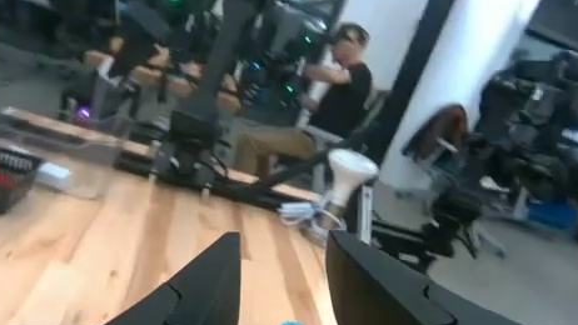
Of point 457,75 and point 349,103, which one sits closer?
point 349,103

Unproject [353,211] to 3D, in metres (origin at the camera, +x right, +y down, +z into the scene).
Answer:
(0.127, 0.100, 0.826)

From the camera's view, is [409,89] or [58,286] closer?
[58,286]

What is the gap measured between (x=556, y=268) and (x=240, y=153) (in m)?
3.621

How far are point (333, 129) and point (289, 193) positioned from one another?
1585mm

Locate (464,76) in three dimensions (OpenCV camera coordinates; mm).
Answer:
(1958, -958, 4770)

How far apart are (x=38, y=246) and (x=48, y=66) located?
435.0 cm

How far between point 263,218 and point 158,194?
20.7cm

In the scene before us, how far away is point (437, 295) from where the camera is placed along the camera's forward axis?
0.071 metres

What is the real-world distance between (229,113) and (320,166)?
134.8 cm

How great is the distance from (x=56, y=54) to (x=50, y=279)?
421.7cm

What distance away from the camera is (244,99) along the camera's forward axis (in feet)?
7.242

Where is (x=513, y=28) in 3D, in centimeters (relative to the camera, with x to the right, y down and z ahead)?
(243.1, -146.1, 468.4)

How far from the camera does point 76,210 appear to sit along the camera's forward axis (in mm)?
571

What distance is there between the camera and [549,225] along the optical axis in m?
5.226

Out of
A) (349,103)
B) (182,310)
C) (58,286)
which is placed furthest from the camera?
(349,103)

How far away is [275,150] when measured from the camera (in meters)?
2.532

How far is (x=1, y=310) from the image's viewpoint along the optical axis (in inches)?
14.22

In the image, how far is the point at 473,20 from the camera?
455.8 cm

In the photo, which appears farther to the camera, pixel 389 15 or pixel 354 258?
pixel 389 15

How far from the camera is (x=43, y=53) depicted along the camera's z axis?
3870 mm

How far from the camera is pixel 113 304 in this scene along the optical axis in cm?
42.8

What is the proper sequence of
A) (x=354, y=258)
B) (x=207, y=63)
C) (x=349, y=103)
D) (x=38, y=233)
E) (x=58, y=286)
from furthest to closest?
(x=349, y=103) > (x=207, y=63) > (x=38, y=233) > (x=58, y=286) > (x=354, y=258)
